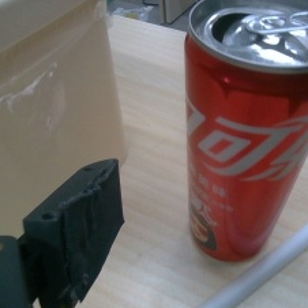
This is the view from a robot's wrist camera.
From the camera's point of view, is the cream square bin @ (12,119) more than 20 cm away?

No.

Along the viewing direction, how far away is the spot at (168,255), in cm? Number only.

19.7

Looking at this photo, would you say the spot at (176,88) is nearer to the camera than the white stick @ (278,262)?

No.

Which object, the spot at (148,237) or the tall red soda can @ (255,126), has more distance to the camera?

spot at (148,237)

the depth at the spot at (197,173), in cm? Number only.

13.5

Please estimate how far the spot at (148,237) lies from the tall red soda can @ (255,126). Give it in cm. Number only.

13.6

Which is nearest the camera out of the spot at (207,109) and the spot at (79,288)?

spot at (79,288)

